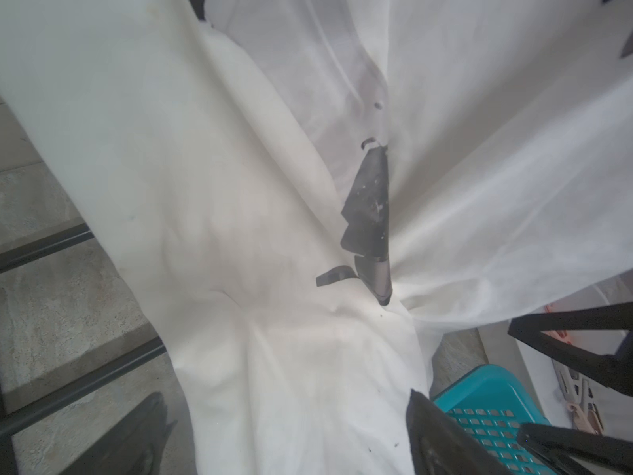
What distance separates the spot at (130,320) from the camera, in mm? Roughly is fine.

281 mm

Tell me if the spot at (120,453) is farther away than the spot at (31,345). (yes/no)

no

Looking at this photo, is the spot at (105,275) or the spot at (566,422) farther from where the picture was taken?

the spot at (566,422)

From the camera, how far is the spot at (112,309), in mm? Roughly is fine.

280 mm

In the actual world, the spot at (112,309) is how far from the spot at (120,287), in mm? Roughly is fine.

25 mm

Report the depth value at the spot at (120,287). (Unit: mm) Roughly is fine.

290 mm

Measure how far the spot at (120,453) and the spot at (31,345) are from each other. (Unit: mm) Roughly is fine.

320 mm

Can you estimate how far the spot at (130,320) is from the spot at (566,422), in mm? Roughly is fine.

568 mm

